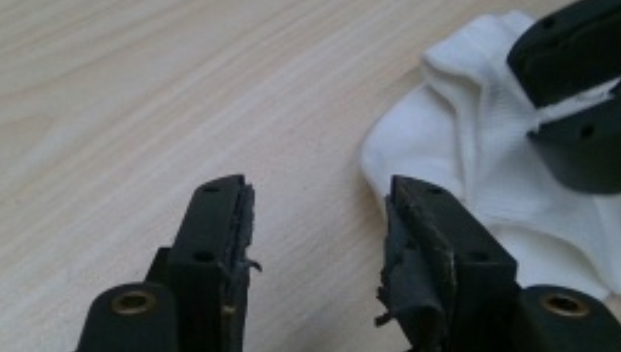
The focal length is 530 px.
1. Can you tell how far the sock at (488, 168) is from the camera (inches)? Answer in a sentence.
I'd estimate 6.2in.
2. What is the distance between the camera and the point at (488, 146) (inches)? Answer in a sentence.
I'd estimate 6.3in.
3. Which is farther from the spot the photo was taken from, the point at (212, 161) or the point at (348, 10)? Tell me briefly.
The point at (348, 10), I'd say.
